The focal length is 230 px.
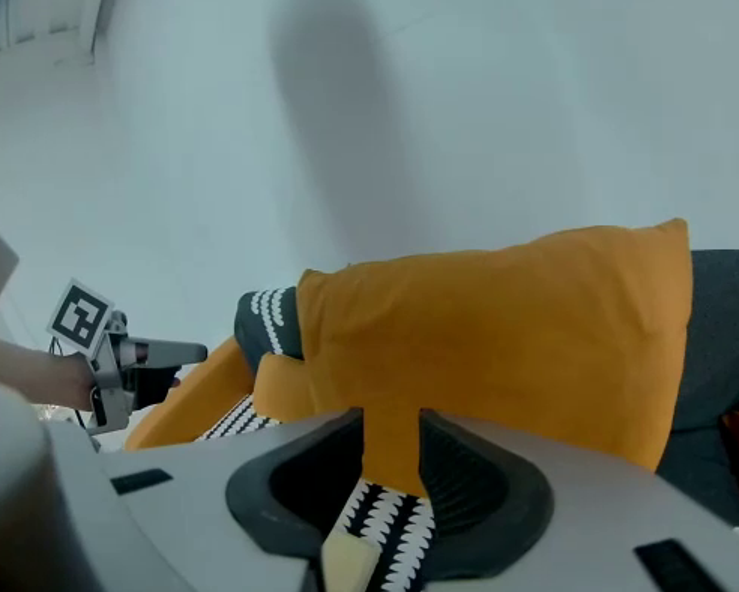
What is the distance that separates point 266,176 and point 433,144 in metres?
0.378

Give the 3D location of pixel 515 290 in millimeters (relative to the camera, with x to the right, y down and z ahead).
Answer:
(127, -5, 175)

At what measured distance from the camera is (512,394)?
0.171 m

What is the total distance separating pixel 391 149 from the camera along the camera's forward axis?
0.317 m

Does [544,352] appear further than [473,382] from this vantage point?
No

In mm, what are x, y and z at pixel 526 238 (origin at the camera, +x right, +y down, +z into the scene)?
(229, -86, 285)

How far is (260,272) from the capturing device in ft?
2.206

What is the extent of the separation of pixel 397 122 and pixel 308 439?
38.2 cm

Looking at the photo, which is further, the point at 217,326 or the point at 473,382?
the point at 217,326

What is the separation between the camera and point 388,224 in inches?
15.42

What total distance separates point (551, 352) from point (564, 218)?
0.214 meters

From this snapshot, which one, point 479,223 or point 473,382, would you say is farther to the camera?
point 479,223

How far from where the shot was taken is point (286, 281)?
0.630 m

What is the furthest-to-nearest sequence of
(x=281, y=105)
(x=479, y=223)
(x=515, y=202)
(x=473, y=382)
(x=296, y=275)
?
(x=296, y=275) → (x=281, y=105) → (x=479, y=223) → (x=515, y=202) → (x=473, y=382)

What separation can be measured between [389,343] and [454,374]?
76mm

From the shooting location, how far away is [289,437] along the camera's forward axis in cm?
7.4

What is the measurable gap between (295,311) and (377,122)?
459mm

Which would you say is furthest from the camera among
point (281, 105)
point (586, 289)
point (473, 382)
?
point (281, 105)

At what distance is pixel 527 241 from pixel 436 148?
0.628 feet

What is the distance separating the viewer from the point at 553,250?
0.539 feet

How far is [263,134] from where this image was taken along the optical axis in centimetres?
41.1

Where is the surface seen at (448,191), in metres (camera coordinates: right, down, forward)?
(0.116, -0.157, 0.311)

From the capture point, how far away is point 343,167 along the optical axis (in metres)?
0.372
